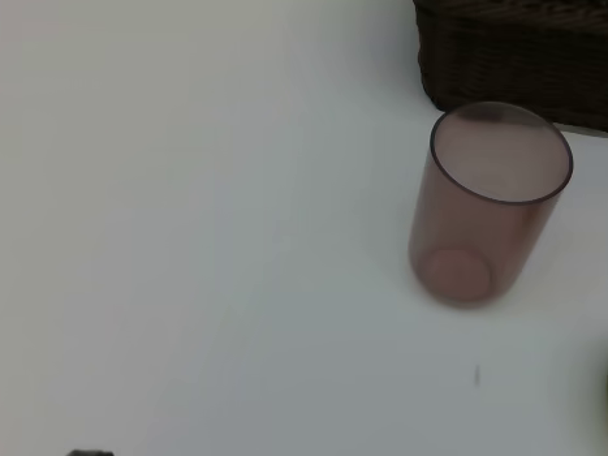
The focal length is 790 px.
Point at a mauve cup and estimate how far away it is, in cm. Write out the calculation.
Position in the image: (499, 167)
Endpoints: (428, 289), (524, 110)
Apparent size = √((524 - 428)² + (289 - 110)²) = 203 px
Actual size ≈ 10.6 cm
Depth = focal length · actual size / apparent size = 790 · 10.6 / 203 = 41.3 cm
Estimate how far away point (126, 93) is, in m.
0.504
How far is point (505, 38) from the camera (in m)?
0.462
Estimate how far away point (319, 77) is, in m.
0.533
